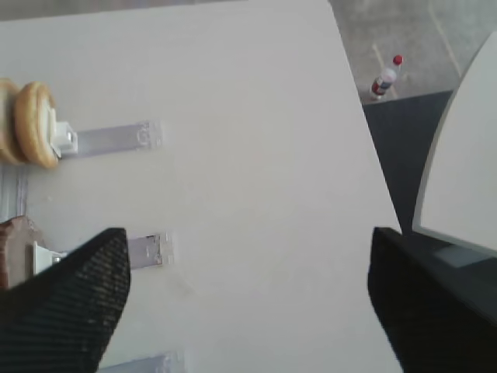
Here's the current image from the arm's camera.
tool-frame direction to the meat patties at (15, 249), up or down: down
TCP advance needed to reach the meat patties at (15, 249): 20 centimetres
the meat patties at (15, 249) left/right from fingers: 22 centimetres to the left
